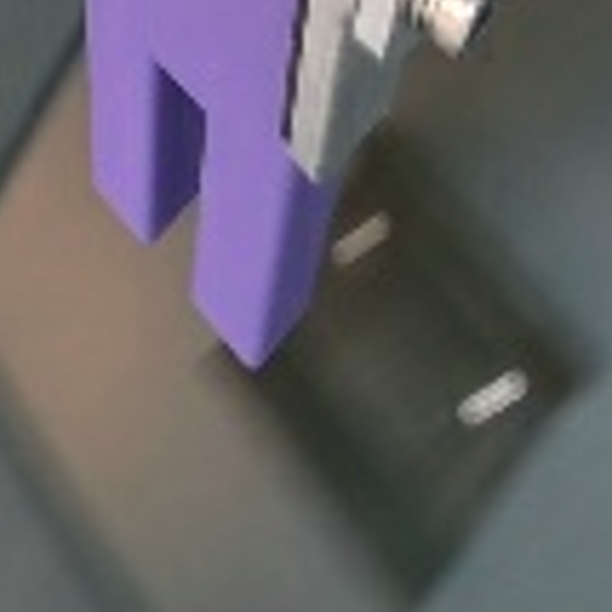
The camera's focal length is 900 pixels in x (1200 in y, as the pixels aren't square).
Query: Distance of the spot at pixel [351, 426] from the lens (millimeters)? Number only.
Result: 417
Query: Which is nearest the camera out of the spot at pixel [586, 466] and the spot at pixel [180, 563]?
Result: spot at pixel [586, 466]
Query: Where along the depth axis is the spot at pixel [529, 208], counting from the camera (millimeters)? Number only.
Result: 404
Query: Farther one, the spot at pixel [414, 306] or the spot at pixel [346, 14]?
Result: spot at pixel [414, 306]
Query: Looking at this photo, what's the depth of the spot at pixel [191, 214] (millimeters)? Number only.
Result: 452
